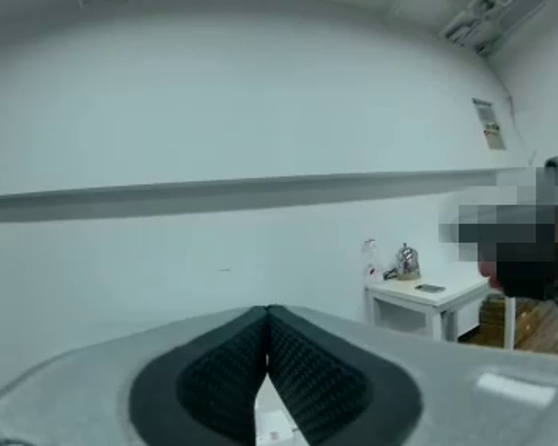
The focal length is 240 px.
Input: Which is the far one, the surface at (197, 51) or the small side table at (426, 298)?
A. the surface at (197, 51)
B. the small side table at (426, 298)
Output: A. the surface at (197, 51)
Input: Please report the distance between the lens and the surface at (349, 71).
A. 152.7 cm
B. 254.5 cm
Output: A. 152.7 cm
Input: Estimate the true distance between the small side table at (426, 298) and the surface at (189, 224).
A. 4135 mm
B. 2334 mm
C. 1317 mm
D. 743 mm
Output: C. 1317 mm
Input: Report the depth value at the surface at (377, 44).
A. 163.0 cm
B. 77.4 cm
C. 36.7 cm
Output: A. 163.0 cm
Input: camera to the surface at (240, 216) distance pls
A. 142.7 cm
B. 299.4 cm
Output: A. 142.7 cm
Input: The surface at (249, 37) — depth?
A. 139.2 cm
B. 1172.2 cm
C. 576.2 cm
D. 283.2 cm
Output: A. 139.2 cm
